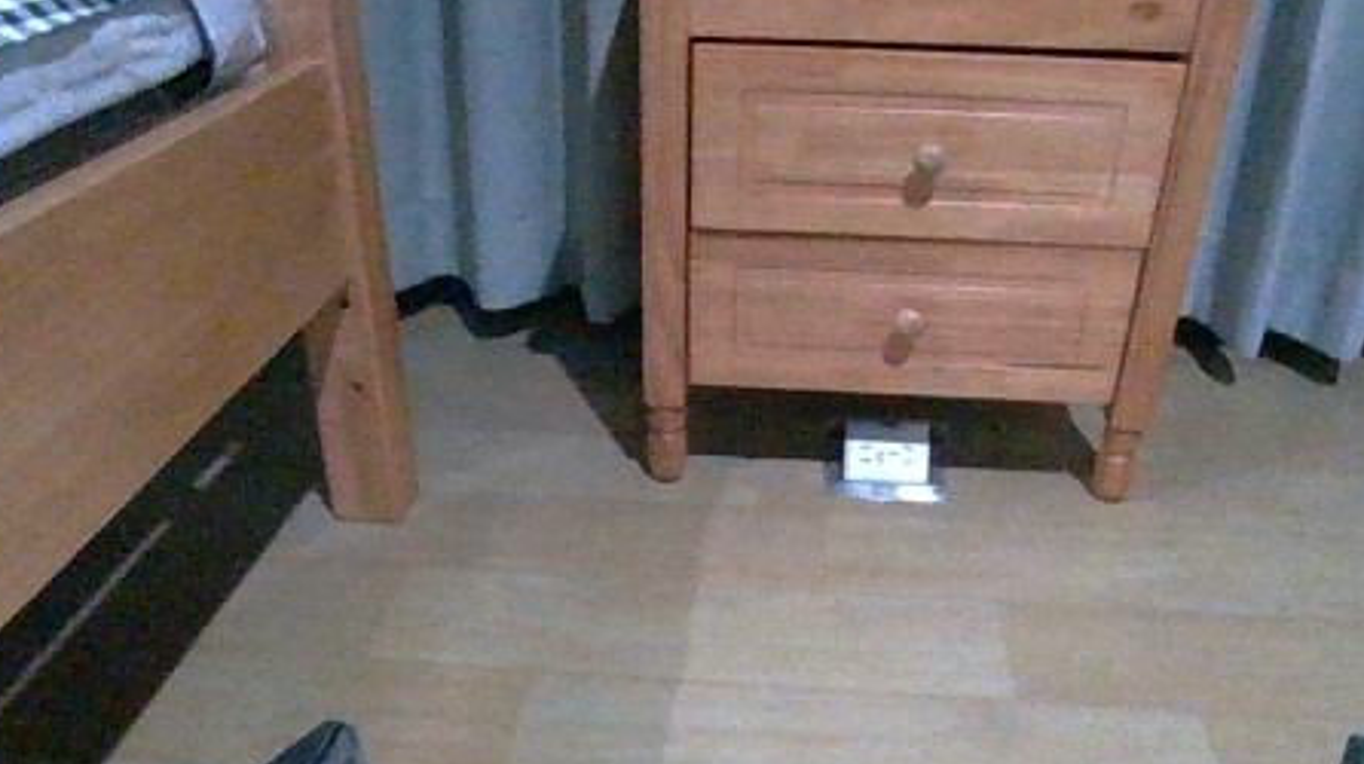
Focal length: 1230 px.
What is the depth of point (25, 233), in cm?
54.6
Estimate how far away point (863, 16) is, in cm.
89.2
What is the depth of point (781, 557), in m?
1.04
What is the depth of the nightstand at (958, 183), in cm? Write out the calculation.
True span ≈ 44.1 cm
Opposite edges: (643, 168), (1206, 195)
Span in pixels = √((1206 - 643)² + (195 - 168)²) = 564 px
Depth = focal length × true span / span in pixels = 1230 × 44.1 / 564 = 96.2 cm
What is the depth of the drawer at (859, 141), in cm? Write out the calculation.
True span ≈ 36.7 cm
Opposite edges: (692, 134), (1165, 155)
Span in pixels = √((1165 - 692)² + (155 - 134)²) = 473 px
Depth = focal length × true span / span in pixels = 1230 × 36.7 / 473 = 95.4 cm
